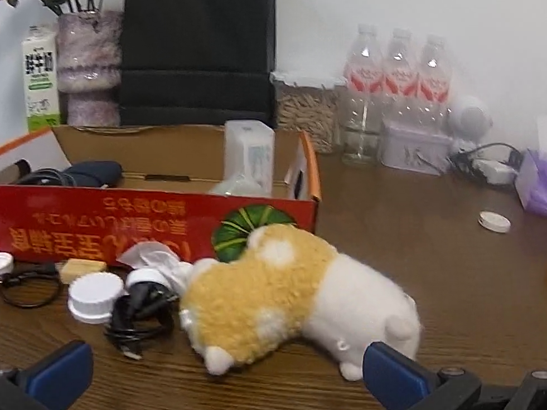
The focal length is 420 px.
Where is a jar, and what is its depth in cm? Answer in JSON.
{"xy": [307, 104], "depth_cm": 63.0}
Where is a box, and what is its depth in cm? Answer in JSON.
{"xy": [161, 199], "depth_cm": 28.2}
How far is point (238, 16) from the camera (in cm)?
58.3
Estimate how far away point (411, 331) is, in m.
0.210
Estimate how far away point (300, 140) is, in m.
0.470
